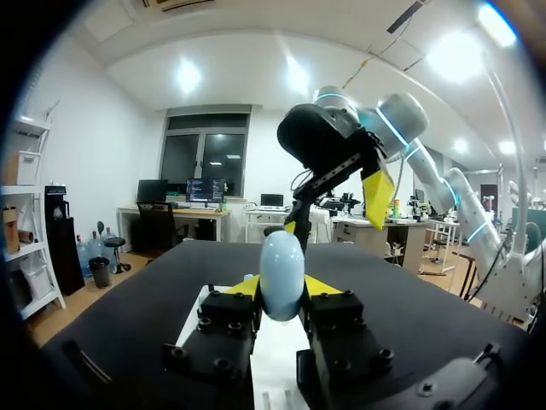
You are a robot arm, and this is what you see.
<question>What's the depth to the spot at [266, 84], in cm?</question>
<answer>Its depth is about 207.1 centimeters.</answer>
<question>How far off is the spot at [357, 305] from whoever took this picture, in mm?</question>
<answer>I'd estimate 70 millimeters.</answer>
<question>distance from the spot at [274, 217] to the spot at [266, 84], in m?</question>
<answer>Just about 1.847 meters.</answer>
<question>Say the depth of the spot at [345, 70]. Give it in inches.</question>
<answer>About 62.0 inches from the camera.</answer>
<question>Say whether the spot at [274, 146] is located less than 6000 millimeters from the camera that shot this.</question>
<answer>Yes.</answer>
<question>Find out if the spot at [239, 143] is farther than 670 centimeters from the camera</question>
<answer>No.</answer>
